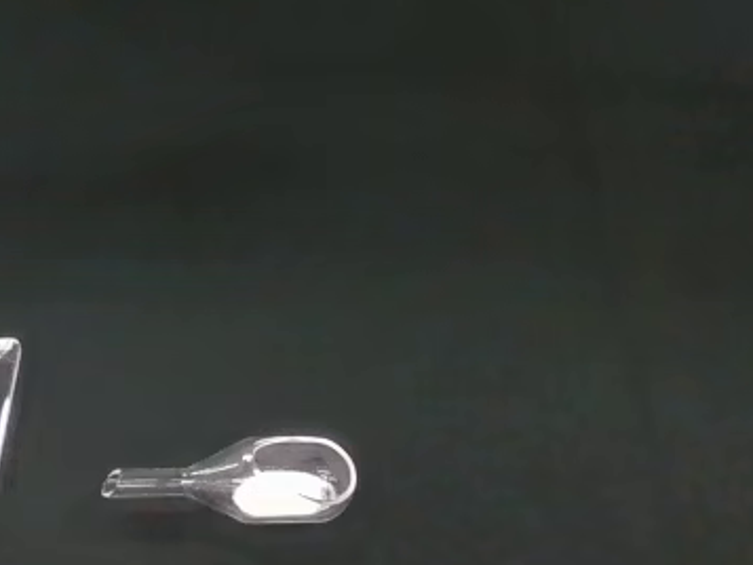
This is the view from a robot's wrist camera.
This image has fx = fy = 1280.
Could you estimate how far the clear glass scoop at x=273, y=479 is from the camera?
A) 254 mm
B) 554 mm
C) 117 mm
B

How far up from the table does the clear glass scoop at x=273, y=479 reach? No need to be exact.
18 mm

